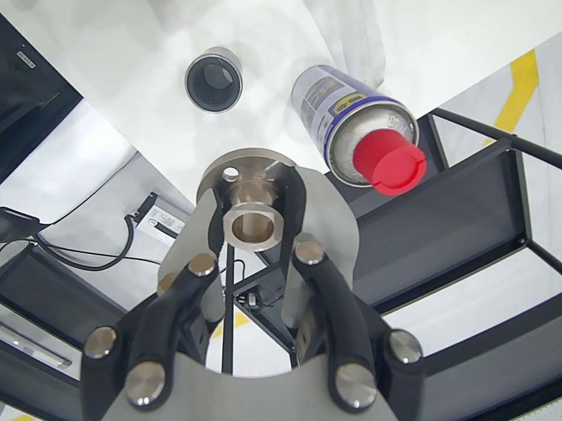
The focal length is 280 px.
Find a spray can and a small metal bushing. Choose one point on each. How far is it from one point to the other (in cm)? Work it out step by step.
Spray can: pixel (365, 134), depth ≈ 17.5 cm
Small metal bushing: pixel (220, 79), depth ≈ 31.0 cm
Difference in the image plane ≈ 14.6 cm
Depth difference = 31.0 - 17.5 = 13.5 cm
Total distance = √(difference in the image plane² + depth difference²) = √(14.6² + 13.5²) = 19.9 cm
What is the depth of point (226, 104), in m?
0.26
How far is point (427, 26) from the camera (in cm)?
28.4
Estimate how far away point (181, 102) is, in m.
0.32
